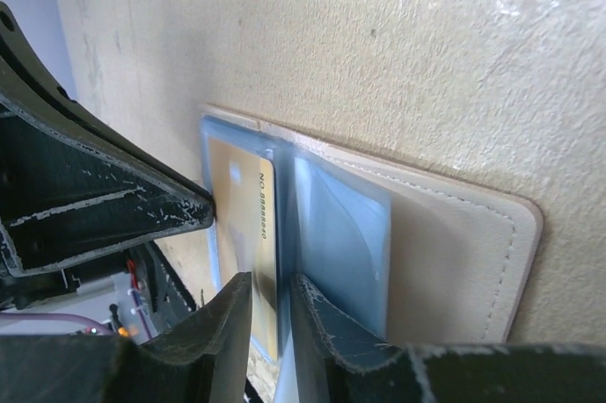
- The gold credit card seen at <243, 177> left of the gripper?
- yep
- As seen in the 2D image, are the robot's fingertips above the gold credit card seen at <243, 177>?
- Nope.
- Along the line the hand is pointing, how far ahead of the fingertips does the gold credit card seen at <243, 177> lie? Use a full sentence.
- Along the gripper's pointing direction, the gold credit card seen at <243, 177> lies ahead of the fingertips by 3.1 cm.
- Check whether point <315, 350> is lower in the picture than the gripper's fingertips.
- Yep.
